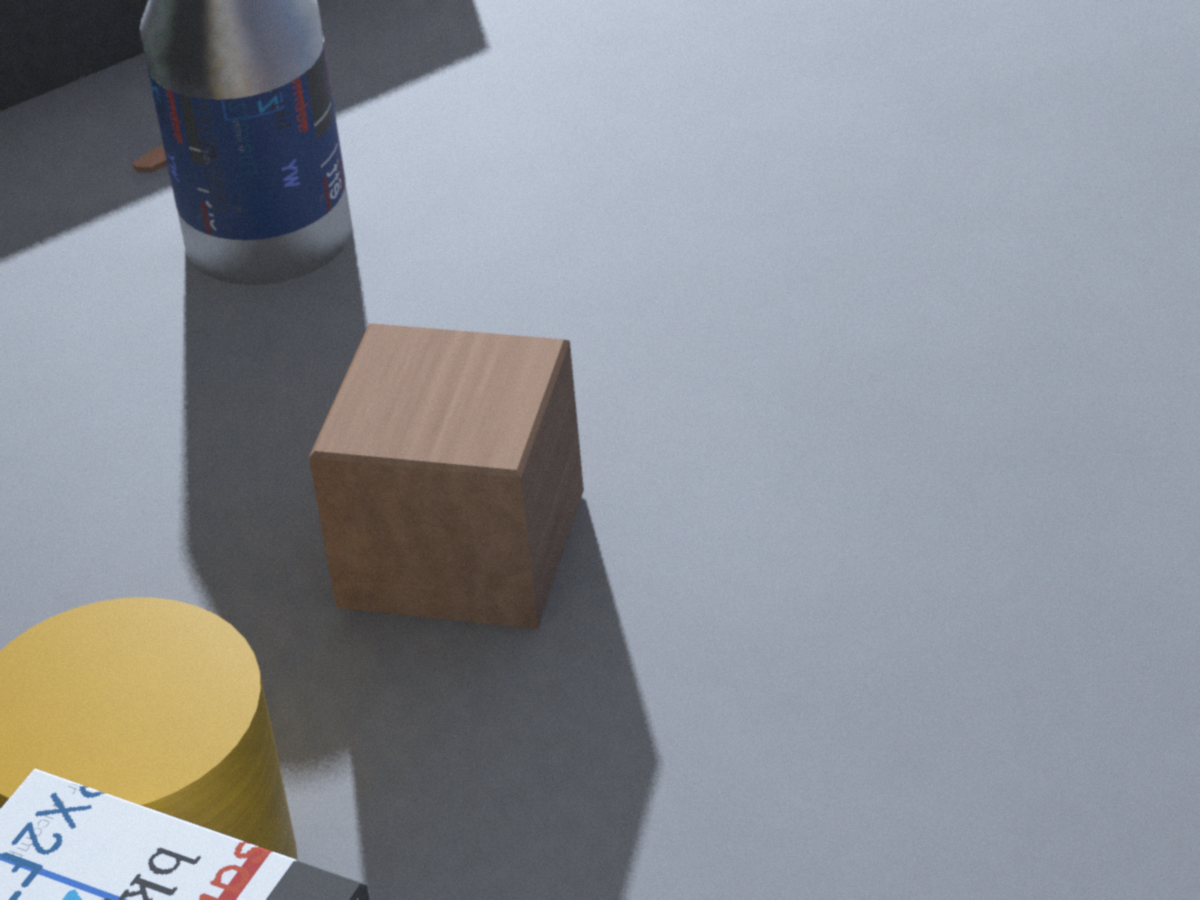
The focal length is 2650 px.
depth of the block near (450,474)
Options: 23.7 centimetres | 15.1 centimetres | 58.0 centimetres | 37.0 centimetres
Answer:
58.0 centimetres
In three-dimensional space, how far apart are the surface at (300,121) and the block near (450,474)?
Options: 23.1 centimetres | 9.7 centimetres | 6.2 centimetres | 14.9 centimetres
Answer:
14.9 centimetres
depth from camera for the surface at (291,853)
Options: 55.2 centimetres | 12.9 centimetres | 20.9 centimetres | 34.0 centimetres
Answer:
55.2 centimetres
